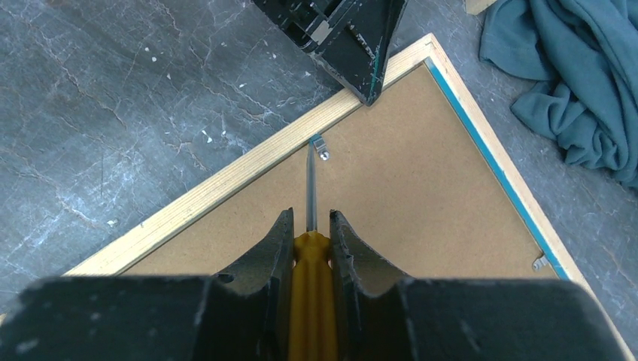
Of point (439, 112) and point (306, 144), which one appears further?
point (439, 112)

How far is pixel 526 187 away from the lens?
0.855 ft

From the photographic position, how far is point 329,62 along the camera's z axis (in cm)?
17.3

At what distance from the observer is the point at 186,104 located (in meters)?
0.207

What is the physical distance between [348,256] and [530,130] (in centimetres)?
28.5

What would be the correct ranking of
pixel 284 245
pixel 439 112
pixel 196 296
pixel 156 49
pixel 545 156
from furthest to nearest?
pixel 545 156
pixel 439 112
pixel 156 49
pixel 284 245
pixel 196 296

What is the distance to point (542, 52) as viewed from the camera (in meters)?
0.291

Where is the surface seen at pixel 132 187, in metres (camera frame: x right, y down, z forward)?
(-0.110, 0.004, 0.193)

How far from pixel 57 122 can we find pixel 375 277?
0.203 meters

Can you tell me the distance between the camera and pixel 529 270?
266 mm

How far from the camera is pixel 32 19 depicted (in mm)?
185

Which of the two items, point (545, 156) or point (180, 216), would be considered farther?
point (545, 156)

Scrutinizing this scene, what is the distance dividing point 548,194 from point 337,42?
0.827 feet

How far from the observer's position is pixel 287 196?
213 mm

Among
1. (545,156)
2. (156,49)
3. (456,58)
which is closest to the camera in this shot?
(156,49)

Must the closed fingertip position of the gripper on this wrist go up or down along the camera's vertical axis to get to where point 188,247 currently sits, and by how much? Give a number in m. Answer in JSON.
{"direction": "down", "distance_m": 0.022}

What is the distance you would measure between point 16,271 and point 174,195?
0.284ft

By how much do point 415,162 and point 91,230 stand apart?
215 millimetres

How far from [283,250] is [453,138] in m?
0.204

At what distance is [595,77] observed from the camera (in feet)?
0.869

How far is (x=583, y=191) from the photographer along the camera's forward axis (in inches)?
12.19

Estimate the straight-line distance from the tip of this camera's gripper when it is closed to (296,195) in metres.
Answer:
0.066

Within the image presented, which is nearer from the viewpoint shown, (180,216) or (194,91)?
(180,216)

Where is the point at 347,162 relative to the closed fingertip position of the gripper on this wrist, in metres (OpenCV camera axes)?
(0.022, -0.030, 0.077)

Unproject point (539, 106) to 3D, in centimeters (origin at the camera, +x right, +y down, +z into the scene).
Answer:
(19.2, -6.5, 28.0)

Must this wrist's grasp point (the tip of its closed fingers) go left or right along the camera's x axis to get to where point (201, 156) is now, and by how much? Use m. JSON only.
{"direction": "left", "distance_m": 0.072}

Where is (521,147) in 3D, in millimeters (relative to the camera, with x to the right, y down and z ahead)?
(183, -31, 290)
